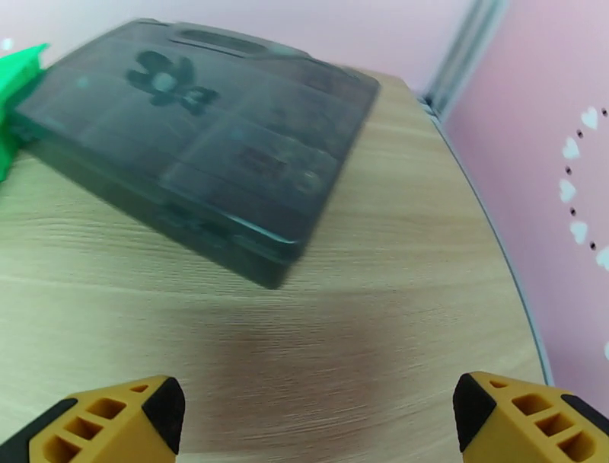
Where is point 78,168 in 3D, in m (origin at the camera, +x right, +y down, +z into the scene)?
(-0.156, -0.047, 0.160)

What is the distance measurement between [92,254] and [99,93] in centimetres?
11.4

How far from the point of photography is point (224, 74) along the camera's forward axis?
8.09 inches

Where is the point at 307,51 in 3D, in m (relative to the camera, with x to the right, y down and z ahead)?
(-0.010, -0.251, 0.373)

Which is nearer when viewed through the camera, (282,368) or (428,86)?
(282,368)

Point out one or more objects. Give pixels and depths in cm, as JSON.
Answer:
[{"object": "dark grey compartmented tray", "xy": [198, 159], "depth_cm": 15.0}]

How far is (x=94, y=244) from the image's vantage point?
170mm

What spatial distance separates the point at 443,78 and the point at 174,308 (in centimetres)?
46.6

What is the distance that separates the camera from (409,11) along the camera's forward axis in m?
0.330

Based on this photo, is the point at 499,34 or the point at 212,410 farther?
the point at 499,34

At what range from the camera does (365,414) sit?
0.513 ft

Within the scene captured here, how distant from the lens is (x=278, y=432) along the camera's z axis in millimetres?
141

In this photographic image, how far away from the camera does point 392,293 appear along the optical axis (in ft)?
0.678

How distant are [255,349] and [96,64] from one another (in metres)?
0.262

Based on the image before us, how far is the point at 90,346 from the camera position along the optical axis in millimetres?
135

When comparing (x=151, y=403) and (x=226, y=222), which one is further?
(x=226, y=222)

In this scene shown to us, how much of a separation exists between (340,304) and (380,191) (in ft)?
0.363

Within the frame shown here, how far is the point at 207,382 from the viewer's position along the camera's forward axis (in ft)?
0.481
